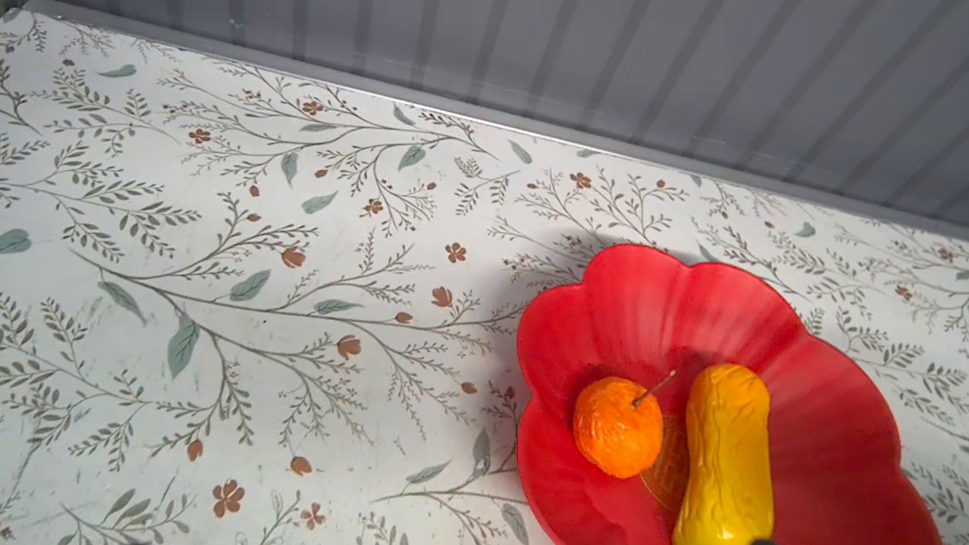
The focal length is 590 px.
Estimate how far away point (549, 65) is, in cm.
53.3
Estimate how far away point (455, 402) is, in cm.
36.5
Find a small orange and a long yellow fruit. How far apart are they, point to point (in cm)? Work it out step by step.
Small orange: pixel (616, 430), depth ≈ 32.9 cm
Long yellow fruit: pixel (726, 503), depth ≈ 31.4 cm
Gap across the image ≈ 6.3 cm
Depth gap = 32.9 − 31.4 = 1.5 cm
Total distance = √(gap across the image² + depth gap²) = √(6.3² + 1.5²) = 6.5 cm
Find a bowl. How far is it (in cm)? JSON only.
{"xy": [657, 314], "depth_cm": 41.0}
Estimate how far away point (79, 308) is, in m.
0.35
